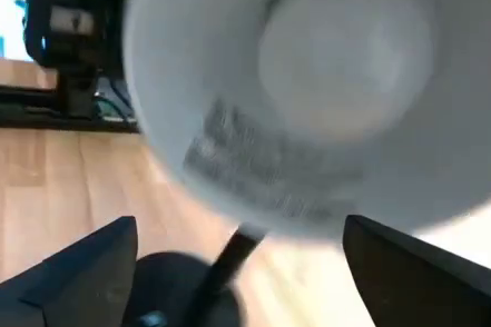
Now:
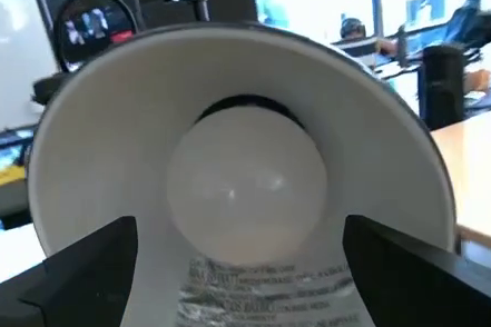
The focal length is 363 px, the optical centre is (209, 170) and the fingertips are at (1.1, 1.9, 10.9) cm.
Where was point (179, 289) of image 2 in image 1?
[201, 122]
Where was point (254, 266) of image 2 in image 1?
[298, 138]
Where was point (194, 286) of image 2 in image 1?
[213, 125]
